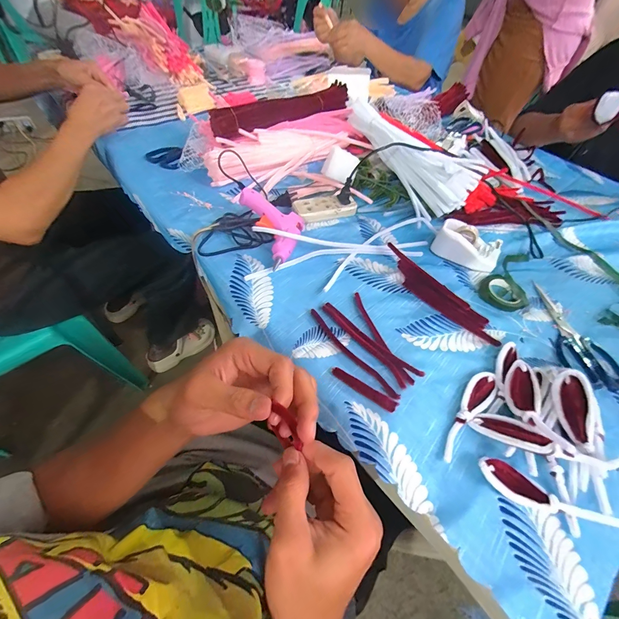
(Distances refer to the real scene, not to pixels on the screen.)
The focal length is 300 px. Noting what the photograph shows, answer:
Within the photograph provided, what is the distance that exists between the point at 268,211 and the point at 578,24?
1.367 m

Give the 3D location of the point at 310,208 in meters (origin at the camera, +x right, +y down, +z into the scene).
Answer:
(0.002, -0.170, 0.502)

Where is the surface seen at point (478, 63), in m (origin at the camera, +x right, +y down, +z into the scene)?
(0.673, -0.978, 1.179)

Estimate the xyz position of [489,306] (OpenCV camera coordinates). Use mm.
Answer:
(265, -4, 436)

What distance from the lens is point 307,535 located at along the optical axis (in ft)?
0.653

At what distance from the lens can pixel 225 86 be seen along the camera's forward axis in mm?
836

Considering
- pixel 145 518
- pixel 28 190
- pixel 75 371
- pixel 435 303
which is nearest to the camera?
pixel 145 518

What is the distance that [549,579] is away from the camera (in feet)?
0.826

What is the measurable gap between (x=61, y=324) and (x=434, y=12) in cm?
148.5

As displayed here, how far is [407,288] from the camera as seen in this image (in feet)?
1.453

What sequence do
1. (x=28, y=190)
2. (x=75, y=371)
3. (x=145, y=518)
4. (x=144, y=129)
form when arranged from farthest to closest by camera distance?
(x=75, y=371) > (x=144, y=129) > (x=28, y=190) > (x=145, y=518)

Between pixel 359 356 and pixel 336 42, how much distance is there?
0.987 meters

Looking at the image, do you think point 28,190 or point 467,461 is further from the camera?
point 28,190

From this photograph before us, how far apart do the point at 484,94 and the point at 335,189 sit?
1128 mm

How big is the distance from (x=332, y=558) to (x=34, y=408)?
51.63 inches

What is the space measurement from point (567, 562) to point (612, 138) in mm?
971

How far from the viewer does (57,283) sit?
2.247 ft

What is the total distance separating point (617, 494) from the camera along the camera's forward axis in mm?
298

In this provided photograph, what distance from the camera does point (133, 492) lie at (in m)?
0.324

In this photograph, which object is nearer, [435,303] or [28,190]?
[435,303]

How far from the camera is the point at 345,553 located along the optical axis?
0.193 meters

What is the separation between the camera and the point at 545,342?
0.406 m

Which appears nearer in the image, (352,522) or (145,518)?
(352,522)
